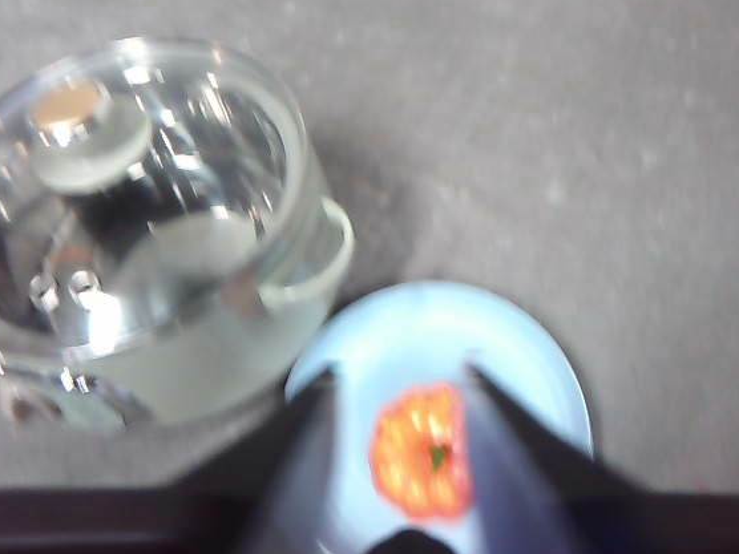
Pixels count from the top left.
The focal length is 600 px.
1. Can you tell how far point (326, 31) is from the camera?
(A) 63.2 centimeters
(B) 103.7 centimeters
(A)
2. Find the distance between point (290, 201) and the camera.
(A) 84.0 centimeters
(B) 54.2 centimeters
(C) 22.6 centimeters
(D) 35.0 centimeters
(D)
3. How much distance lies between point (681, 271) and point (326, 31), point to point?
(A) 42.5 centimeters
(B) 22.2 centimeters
(A)
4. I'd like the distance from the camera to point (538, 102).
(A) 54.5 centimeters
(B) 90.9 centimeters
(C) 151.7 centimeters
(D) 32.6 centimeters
(A)
